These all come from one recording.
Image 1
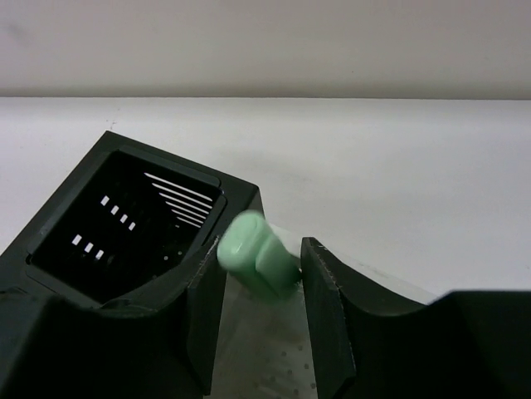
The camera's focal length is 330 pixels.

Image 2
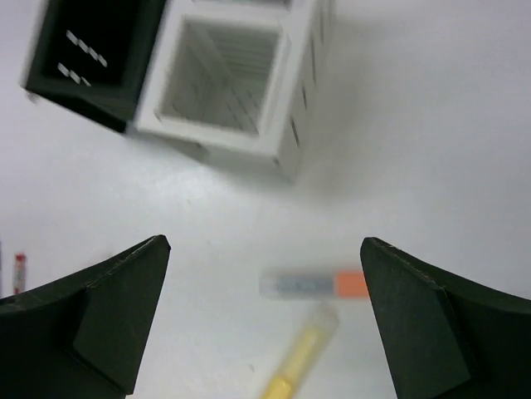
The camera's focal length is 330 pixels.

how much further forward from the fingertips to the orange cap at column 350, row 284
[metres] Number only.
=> 0.053
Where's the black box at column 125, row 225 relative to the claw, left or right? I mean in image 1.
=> left
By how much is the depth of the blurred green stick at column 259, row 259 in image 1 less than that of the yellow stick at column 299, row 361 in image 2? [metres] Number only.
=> 0.184
